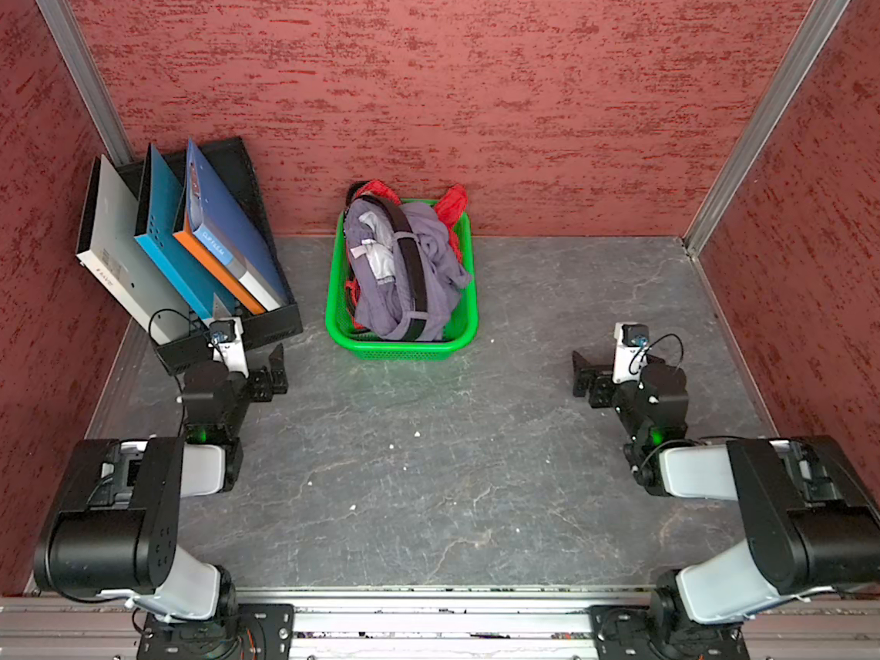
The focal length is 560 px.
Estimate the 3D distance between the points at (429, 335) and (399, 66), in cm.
46.2
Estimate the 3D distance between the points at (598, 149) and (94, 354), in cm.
102.3
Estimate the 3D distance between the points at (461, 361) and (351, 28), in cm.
60.3
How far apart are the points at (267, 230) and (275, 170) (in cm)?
12.4
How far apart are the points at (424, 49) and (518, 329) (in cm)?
53.8
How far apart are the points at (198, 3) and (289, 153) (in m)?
0.301
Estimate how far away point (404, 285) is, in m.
0.942
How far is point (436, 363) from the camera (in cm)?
102.3
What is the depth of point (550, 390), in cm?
99.8
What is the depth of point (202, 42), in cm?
92.1
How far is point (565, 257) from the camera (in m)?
1.207
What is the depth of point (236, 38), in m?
0.920
